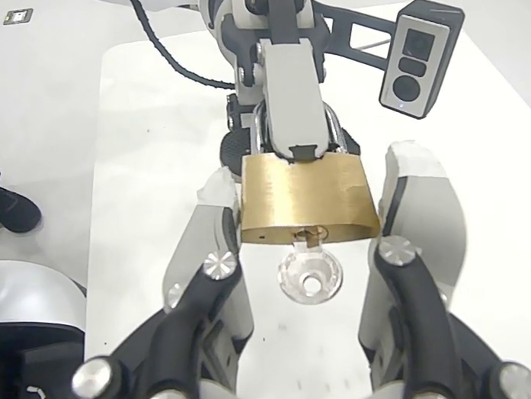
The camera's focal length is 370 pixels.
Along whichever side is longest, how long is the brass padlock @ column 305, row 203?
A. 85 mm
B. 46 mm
B

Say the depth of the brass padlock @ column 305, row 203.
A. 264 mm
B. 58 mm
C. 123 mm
C

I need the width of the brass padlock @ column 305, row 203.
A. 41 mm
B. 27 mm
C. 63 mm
B

